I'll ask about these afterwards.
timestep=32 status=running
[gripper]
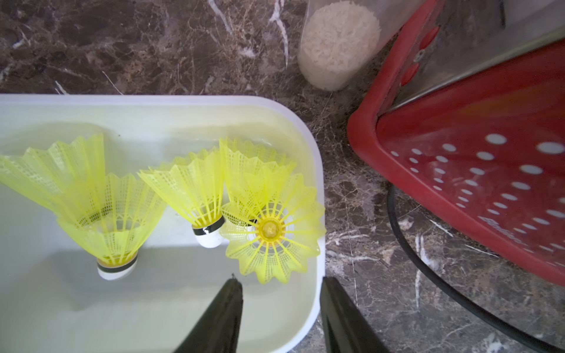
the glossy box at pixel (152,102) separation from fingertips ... 5.0 inches
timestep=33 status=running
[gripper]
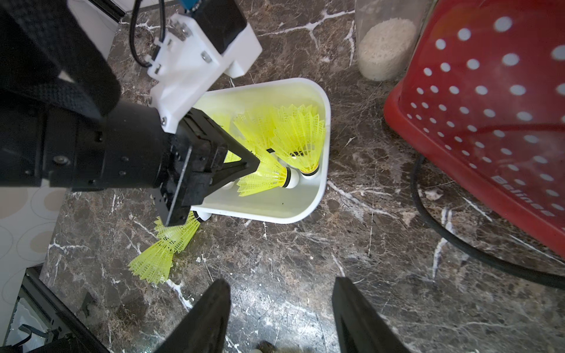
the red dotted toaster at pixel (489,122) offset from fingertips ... Right 5.3 inches, up 2.3 inches, forward 2.7 inches
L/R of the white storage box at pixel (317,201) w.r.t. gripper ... Right
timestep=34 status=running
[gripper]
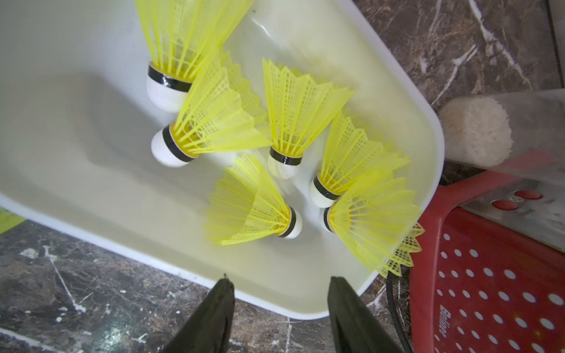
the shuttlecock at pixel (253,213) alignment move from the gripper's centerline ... Left 0.8 inches, up 0.1 inches
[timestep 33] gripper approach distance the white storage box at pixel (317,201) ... 4.4 inches
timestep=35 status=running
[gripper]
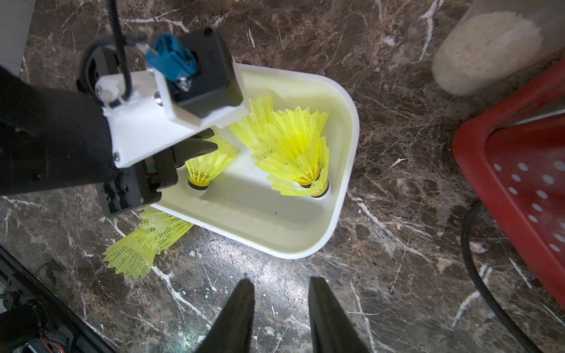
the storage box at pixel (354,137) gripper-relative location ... Right 2.4 inches, up 1.5 inches, forward 4.1 inches
